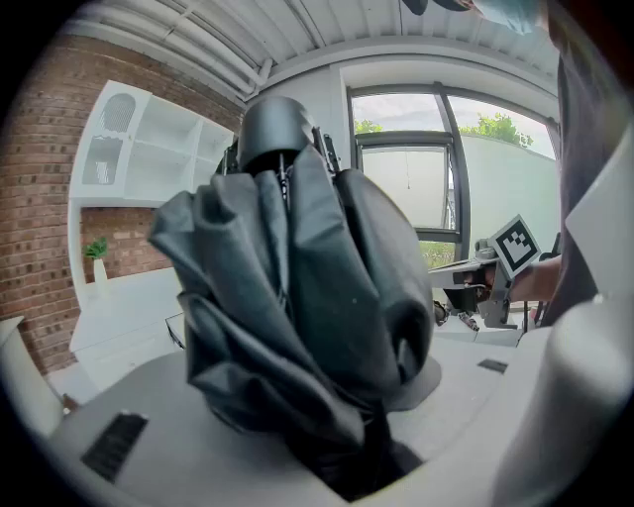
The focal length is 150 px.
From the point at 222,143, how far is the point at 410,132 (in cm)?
163.0

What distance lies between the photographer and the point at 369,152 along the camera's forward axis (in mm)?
1211

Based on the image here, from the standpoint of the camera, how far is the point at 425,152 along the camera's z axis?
103.5 centimetres

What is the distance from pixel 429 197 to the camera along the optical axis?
1113mm

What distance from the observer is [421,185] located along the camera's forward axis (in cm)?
111.6

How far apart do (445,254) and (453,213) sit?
39.8 cm

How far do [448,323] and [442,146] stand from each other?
1497 millimetres

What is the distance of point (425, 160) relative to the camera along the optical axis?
3.454 ft

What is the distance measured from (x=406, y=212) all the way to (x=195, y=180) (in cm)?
182.1

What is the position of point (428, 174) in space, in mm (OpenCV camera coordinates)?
(989, -700, 1075)

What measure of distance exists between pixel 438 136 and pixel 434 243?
95.5cm

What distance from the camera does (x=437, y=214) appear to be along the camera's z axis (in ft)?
3.653

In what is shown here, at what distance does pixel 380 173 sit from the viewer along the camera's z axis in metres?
1.214

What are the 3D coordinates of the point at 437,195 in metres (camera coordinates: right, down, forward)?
(1.067, -0.511, 1.084)

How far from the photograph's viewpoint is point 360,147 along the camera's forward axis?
3.781 ft

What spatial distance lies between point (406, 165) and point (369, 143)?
395mm

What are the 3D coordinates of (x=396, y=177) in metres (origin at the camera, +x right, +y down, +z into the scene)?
(0.708, -0.675, 1.175)

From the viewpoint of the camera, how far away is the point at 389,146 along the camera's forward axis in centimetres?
108.5
